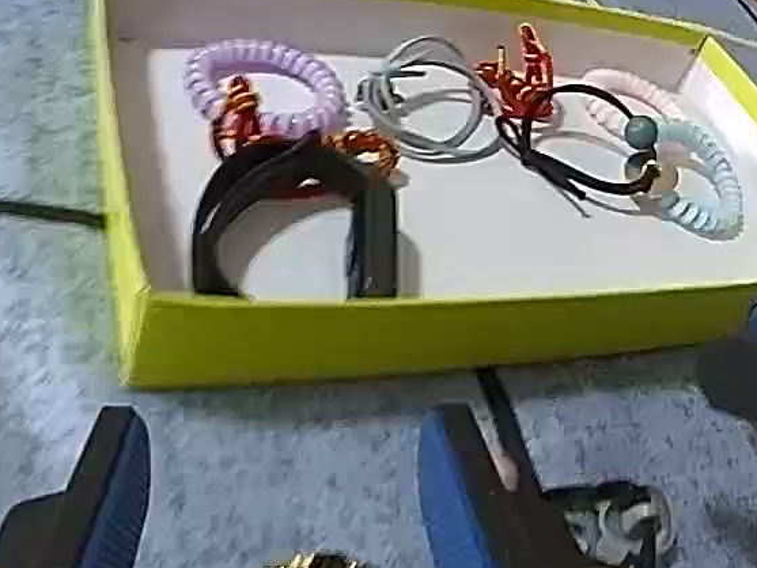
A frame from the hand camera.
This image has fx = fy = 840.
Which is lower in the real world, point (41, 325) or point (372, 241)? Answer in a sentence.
It's point (41, 325).
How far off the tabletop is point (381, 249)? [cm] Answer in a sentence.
Its height is 2.0 cm.
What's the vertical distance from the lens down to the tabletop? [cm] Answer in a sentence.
The camera is at 16.3 cm.
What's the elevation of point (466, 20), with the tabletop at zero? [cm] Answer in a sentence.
Its height is 2.3 cm.
